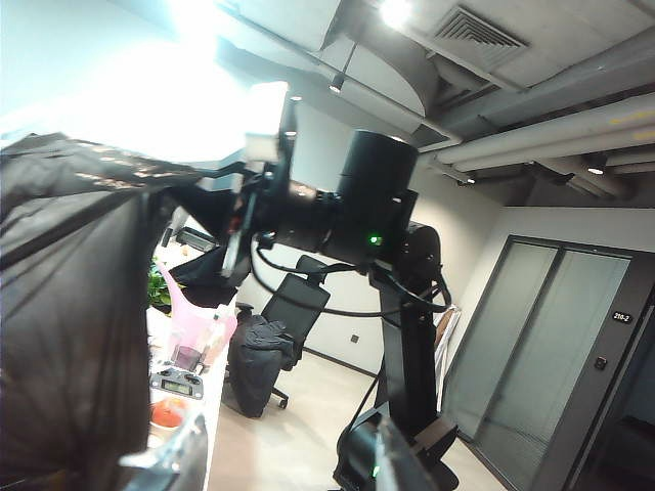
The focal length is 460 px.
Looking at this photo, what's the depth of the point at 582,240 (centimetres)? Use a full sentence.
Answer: The point at 582,240 sits 416 cm from the camera.
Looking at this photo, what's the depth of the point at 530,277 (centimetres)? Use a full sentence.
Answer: The point at 530,277 sits 463 cm from the camera.
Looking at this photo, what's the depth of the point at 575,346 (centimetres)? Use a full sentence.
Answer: The point at 575,346 sits 382 cm from the camera.
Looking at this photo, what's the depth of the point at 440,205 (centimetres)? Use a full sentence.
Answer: The point at 440,205 sits 526 cm from the camera.
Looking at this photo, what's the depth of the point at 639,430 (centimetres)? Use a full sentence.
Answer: The point at 639,430 sits 320 cm from the camera.
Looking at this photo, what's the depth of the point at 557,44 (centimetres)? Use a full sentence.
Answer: The point at 557,44 sits 307 cm from the camera.
